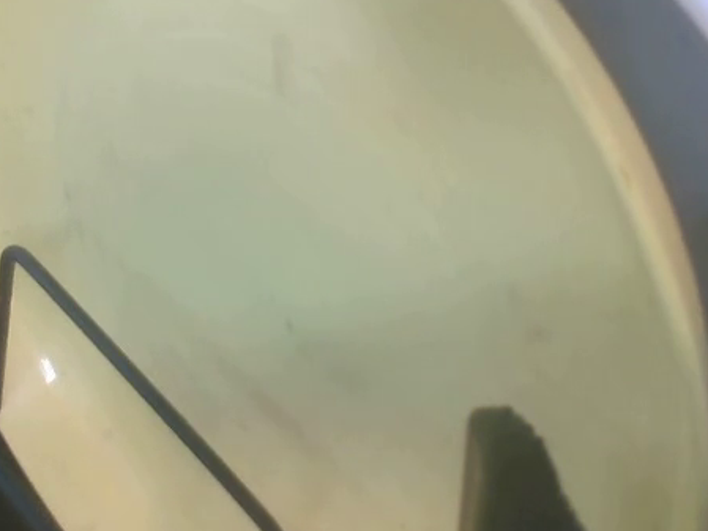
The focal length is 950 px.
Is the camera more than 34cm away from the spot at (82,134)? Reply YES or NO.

NO

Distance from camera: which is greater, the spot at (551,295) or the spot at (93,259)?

spot at (93,259)

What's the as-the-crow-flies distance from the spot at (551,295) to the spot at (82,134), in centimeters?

10.8

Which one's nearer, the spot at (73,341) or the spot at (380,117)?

spot at (380,117)

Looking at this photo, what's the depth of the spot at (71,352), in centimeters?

22.9

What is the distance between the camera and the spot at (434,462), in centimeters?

16.0

